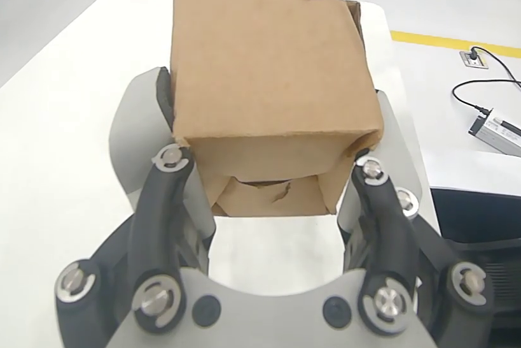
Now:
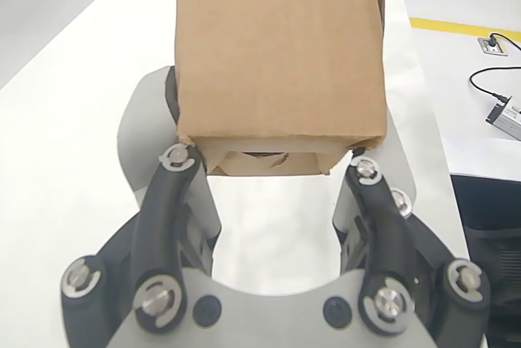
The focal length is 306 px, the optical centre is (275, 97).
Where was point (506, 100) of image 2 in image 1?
[487, 112]
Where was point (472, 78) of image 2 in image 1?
[455, 91]
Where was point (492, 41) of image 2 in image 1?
[473, 54]
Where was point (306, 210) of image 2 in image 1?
[289, 230]
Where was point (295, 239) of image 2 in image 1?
[279, 261]
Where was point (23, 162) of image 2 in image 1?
[2, 184]
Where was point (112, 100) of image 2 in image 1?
[95, 119]
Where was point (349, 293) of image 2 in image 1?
on the gripper
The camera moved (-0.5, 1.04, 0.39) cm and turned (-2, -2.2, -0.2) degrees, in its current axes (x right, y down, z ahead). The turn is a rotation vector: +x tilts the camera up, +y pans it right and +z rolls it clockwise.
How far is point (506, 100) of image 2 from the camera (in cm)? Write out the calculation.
In image 1: (487, 112)
Lens distortion: too large to triangulate
Estimated depth: about 118.8 cm
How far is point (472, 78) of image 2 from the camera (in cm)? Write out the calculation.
In image 1: (455, 91)
Lens distortion: too large to triangulate
Estimated depth: about 135.4 cm
